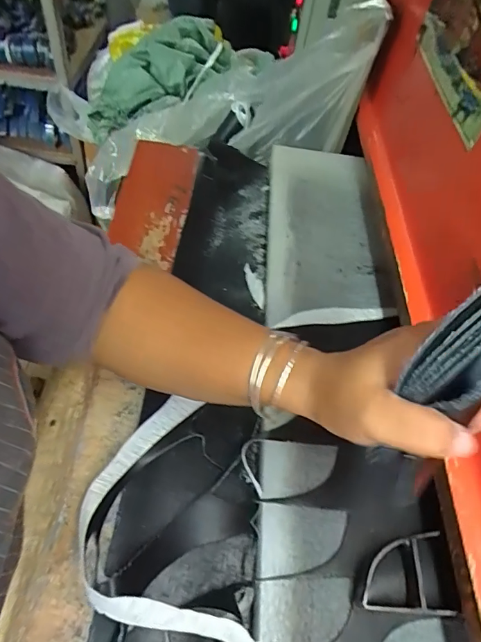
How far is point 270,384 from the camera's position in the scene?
29.1cm

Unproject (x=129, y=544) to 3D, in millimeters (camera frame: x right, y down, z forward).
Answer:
(-105, 211, 397)

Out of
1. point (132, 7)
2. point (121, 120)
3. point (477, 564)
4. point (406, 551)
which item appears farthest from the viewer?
point (132, 7)

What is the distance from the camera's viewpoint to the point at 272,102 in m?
0.82

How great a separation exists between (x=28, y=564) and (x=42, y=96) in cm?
133.4

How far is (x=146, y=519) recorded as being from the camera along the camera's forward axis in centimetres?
41.5

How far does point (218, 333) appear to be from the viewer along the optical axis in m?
0.32

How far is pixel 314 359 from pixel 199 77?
1.09m

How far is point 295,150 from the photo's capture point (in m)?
0.76

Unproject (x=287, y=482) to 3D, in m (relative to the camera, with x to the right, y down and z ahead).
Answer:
(0.049, 0.165, 0.431)

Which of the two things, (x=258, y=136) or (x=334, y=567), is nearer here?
(x=334, y=567)

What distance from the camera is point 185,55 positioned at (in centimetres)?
108.5

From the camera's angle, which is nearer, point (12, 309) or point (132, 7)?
point (12, 309)

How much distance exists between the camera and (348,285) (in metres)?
0.60

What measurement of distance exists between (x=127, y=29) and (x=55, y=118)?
340 mm

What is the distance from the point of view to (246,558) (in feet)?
1.38

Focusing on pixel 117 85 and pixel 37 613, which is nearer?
pixel 37 613

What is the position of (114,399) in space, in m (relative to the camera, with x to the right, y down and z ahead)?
(-0.143, 0.089, 0.475)

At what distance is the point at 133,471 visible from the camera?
42.7cm

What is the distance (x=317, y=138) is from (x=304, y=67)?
12.9cm

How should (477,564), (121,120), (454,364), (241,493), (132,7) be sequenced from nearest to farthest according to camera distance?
(454,364)
(477,564)
(241,493)
(121,120)
(132,7)

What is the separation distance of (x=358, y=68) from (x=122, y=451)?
683 millimetres

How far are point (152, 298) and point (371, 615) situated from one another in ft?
1.09
